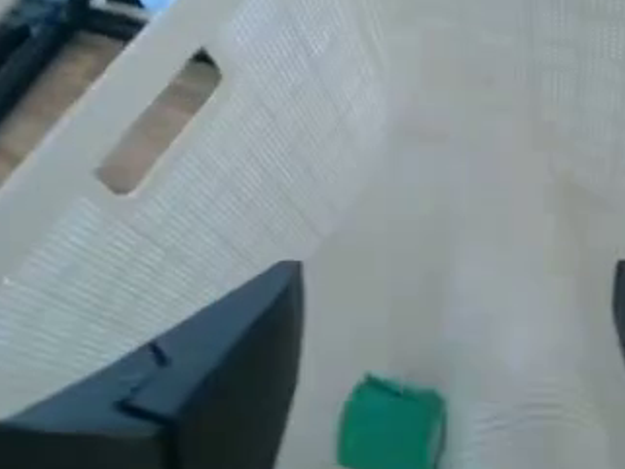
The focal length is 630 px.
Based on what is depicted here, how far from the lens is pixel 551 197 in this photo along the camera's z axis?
39.9 cm

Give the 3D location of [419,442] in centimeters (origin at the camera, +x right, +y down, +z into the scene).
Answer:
(5.5, 10.6, 32.6)

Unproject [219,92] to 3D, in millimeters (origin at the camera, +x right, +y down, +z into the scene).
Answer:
(-44, -69, 312)

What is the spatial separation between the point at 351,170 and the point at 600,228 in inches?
6.53

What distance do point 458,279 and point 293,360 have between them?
31.6cm

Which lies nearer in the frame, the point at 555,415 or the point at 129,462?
the point at 129,462

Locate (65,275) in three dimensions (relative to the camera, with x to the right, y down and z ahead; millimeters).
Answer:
(-99, 16, 278)

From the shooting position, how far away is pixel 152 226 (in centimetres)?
30.6

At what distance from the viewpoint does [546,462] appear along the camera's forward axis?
1.116 ft

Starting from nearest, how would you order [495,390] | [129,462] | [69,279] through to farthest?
[129,462]
[69,279]
[495,390]

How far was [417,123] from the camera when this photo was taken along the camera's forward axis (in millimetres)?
449

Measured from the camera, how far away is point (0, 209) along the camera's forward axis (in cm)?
26.2

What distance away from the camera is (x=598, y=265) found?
37.1cm

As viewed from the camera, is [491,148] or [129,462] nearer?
[129,462]

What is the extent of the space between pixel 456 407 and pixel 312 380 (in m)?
0.093

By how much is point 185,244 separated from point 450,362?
0.172 metres

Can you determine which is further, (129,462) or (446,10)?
(446,10)

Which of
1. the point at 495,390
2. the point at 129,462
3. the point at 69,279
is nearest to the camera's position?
the point at 129,462

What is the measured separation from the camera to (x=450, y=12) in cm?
35.2

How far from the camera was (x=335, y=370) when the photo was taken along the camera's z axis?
40.7 cm

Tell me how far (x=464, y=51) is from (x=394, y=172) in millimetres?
105

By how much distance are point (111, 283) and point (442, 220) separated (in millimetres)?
216

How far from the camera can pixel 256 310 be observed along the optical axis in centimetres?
8.6
